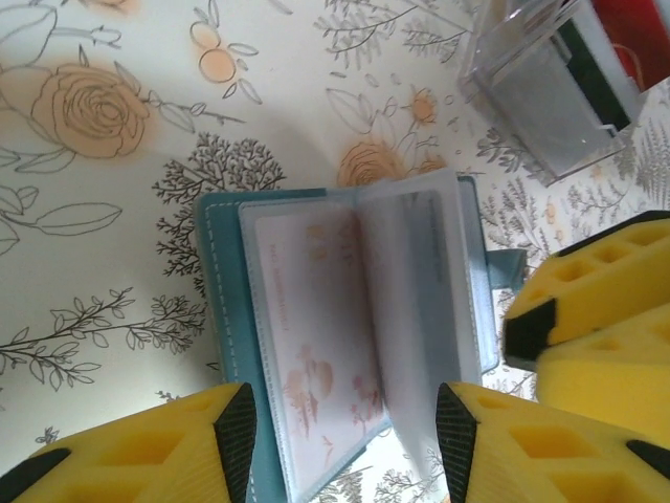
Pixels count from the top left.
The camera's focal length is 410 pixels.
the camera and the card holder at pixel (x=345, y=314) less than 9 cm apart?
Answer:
Nope
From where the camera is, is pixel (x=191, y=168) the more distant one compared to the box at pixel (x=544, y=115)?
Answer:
Nope
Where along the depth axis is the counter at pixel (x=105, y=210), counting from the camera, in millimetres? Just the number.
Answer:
115
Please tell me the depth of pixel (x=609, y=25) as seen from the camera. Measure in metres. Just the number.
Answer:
0.22
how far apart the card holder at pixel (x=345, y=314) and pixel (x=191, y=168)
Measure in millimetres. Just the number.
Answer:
70
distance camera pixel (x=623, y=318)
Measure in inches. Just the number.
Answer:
4
